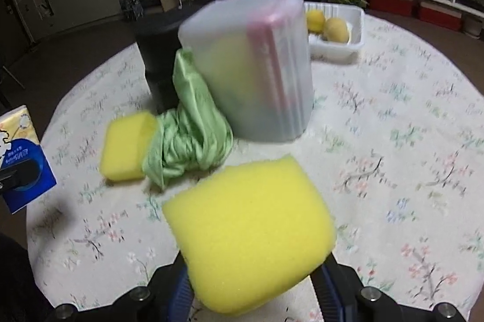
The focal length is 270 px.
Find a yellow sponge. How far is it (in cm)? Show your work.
Location: (254, 227)
Opposite edges: (187, 266), (320, 194)
Apparent size = √((320 − 187)² + (266 − 194)²) = 151 px
Real size ≈ 6.2 cm
Distance from the camera = focal length × real size / apparent size = 270 × 6.2 / 151 = 11.1 cm
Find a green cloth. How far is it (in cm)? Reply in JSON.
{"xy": [192, 136], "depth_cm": 21.7}
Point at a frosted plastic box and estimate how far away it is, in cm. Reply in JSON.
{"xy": [249, 43], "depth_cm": 18.9}
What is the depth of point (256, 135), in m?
0.262
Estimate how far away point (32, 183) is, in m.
0.162
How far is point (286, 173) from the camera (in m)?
0.119
